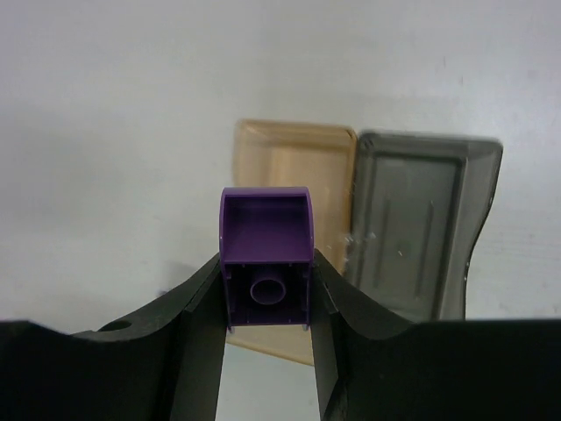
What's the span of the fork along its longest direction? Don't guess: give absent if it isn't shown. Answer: absent
How wide is the purple lego where the fingers would close on it? Don't guess: give absent if it isn't shown. Answer: 3.3 centimetres
